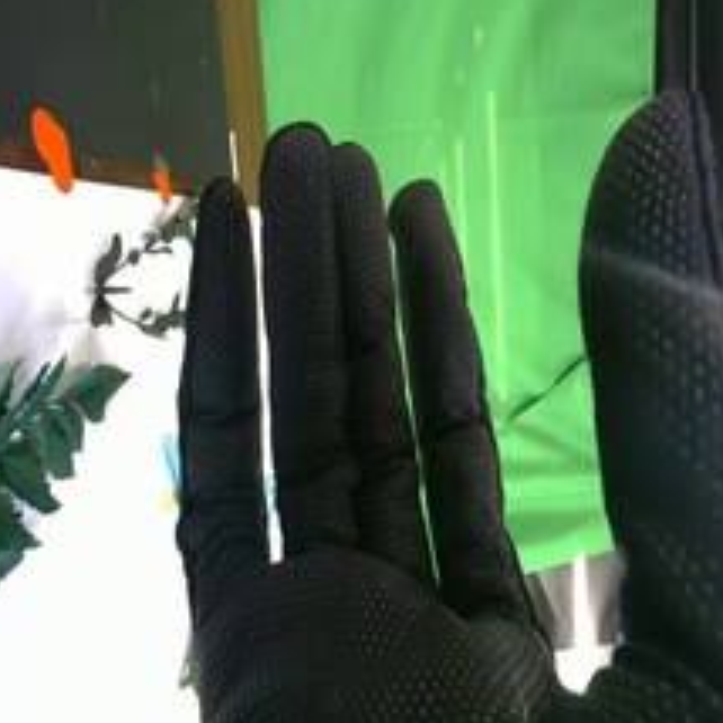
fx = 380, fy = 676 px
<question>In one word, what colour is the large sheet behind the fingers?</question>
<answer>Green</answer>
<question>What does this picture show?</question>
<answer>A black, dotted glove-like hand with its fingers extended is in front of a bright green sheet and a white area with leafy sprigs.</answer>
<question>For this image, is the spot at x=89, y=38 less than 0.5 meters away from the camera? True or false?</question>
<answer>true</answer>
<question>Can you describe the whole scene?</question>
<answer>A black hand with a dotted, glove-like covering fills much of the view, with its fingers pointing up and its thumb at the right. Behind it are a bright green sheet and a bright white area with green leafy sprigs on the left. A dark panel with a brownish edge and some small orange shapes are at the upper left.</answer>
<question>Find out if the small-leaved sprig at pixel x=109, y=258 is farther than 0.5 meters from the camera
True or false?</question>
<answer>false</answer>
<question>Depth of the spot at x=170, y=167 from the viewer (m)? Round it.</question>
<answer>0.27 meters</answer>
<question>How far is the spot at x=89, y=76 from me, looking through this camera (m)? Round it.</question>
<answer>0.20 meters</answer>
